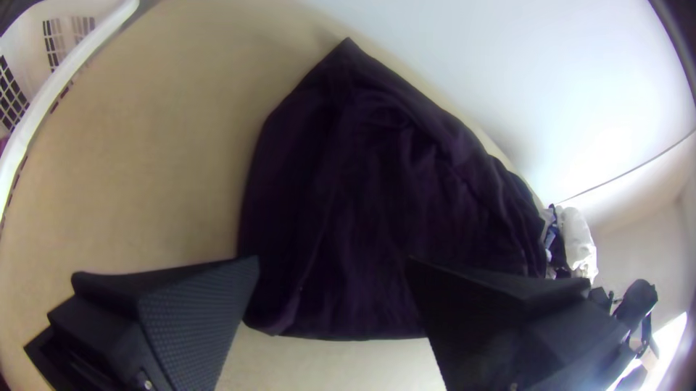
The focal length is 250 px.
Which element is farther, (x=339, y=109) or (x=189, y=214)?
(x=339, y=109)

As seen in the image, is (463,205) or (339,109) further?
(463,205)

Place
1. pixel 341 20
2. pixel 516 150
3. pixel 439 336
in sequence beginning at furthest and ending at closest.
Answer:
pixel 516 150 → pixel 341 20 → pixel 439 336

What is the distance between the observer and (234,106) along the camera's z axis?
0.678 ft

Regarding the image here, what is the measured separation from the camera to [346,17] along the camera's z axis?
422 millimetres

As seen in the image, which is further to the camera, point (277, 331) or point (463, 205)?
point (463, 205)

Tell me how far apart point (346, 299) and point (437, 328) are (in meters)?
0.121

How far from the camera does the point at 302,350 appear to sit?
16.9 centimetres

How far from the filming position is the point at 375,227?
23.4 cm

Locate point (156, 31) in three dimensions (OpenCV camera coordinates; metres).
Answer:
(-0.197, -0.193, 0.183)

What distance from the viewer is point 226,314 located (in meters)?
0.072

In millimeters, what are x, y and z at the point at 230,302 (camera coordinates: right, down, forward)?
(-34, 35, 75)

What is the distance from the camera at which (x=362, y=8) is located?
0.397m

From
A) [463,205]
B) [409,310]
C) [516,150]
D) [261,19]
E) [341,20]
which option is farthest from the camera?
[516,150]

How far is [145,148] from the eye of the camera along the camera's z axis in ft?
0.509

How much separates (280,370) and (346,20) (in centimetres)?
58.1

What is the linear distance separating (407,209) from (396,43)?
0.414 meters

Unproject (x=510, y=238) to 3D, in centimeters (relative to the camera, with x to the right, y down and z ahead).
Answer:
(28.9, 6.2, 32.4)

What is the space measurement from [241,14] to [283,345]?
0.378 meters

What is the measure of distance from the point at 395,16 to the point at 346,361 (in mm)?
575

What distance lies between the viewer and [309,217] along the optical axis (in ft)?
0.646

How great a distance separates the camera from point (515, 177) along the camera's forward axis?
39.5cm

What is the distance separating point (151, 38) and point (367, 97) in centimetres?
25.4
